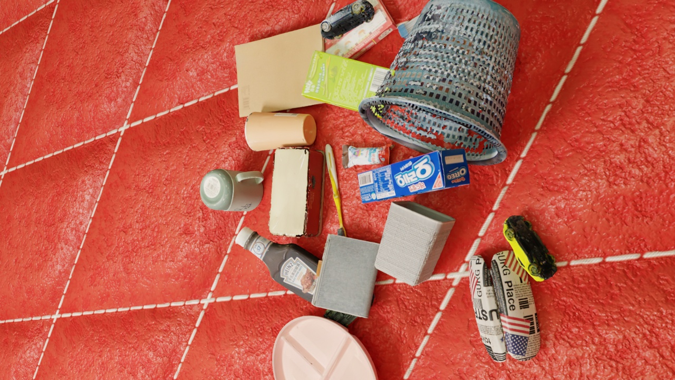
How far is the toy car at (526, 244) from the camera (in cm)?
72.5
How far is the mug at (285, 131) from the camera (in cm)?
93.8
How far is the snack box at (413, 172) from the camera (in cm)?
76.4
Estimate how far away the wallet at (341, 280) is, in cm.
84.8
